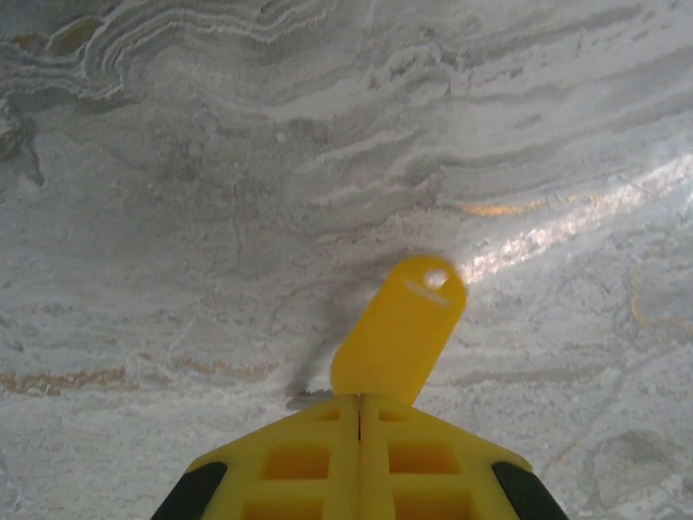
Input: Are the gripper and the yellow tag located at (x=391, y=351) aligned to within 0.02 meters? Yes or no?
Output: Yes
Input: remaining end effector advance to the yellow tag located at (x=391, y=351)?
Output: Something like 1 inch.
